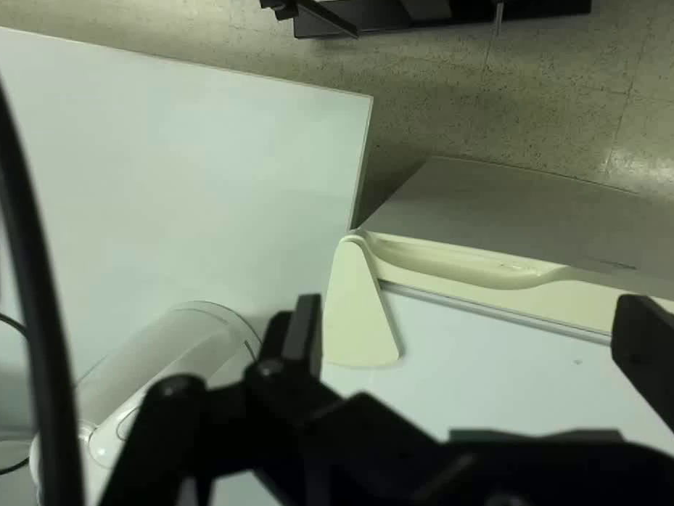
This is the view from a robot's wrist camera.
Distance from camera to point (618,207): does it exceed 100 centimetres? No.
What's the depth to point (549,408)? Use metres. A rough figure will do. 0.43 metres.
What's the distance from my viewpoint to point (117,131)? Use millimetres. 641 millimetres.
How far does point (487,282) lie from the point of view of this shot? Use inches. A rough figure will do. 17 inches.
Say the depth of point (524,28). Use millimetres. 1130 millimetres.
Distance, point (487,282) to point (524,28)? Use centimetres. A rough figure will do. 91 centimetres.
